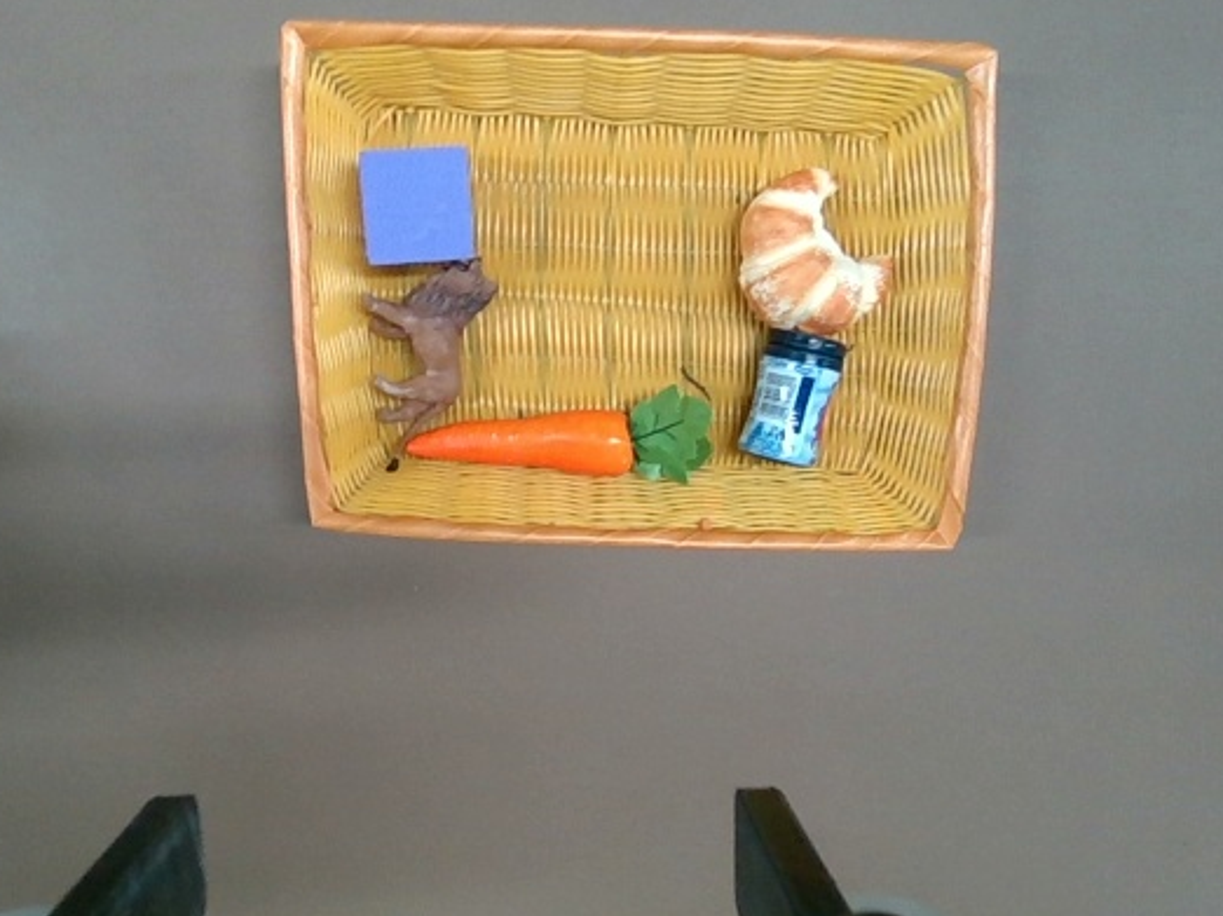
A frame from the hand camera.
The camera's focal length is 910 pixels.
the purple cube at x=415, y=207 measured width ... 6.2 cm
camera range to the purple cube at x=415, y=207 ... 49.9 cm
